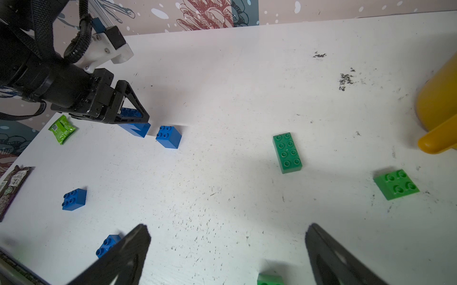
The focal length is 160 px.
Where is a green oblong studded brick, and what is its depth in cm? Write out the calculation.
Position in the image: (289, 159)
Opposite edges: (282, 134), (292, 171)
Size in pixels = √((292 - 282)² + (171 - 134)²) = 38 px
Real size ≈ 6.6 cm
Depth = focal length × real size / size in pixels = 160 × 6.6 / 38 = 27.8 cm
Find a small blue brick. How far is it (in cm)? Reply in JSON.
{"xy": [73, 198], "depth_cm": 32.9}
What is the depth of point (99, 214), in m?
0.324
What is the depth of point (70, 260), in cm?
29.4
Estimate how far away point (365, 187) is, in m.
0.247
